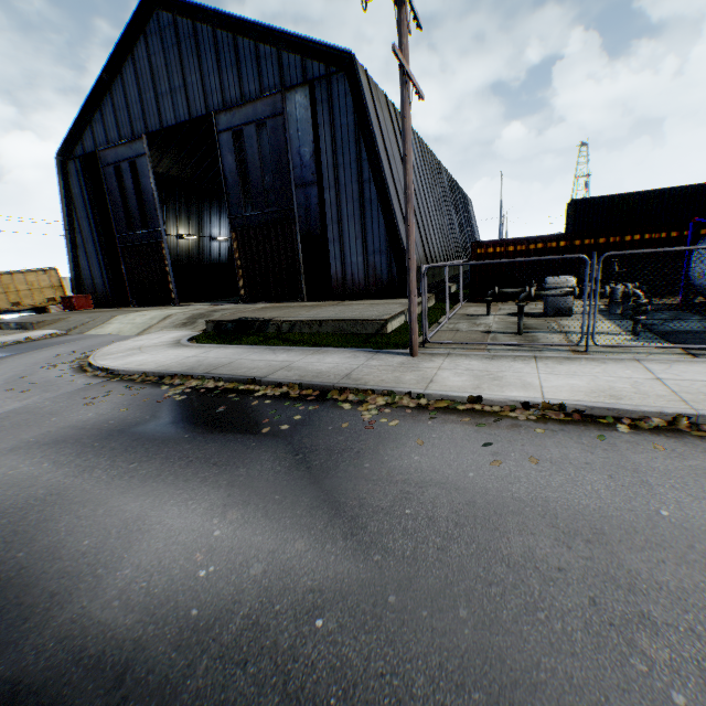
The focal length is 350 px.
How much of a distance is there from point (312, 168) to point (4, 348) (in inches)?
667

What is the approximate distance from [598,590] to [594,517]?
883 millimetres

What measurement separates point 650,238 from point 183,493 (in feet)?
61.4

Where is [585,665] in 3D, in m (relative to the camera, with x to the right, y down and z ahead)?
(1.45, 1.95, 2.20)

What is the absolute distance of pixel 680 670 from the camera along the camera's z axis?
7.02 ft

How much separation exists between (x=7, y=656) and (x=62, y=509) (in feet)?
6.30

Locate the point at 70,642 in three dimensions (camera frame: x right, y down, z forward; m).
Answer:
(-2.08, 2.12, 2.59)

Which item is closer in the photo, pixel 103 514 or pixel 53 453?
pixel 103 514

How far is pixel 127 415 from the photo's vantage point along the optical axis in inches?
273

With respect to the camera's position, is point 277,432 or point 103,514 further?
point 277,432

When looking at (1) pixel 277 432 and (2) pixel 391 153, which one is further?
(2) pixel 391 153

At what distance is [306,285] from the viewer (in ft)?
65.5

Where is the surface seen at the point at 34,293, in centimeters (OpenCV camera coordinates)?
(-3046, -565, 3378)

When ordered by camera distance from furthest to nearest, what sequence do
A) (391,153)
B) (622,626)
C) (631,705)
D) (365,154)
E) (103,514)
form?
(391,153), (365,154), (103,514), (622,626), (631,705)

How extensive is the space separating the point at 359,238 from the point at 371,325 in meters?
7.68

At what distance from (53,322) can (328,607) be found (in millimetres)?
26558

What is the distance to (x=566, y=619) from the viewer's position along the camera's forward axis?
2.48 metres

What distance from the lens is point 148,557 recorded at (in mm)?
3328

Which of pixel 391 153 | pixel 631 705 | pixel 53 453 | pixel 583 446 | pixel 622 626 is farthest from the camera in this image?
pixel 391 153

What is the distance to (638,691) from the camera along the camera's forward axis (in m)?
2.05

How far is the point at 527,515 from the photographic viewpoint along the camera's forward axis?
11.4ft

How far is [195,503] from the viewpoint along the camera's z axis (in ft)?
13.4

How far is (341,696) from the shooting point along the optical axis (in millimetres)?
2139
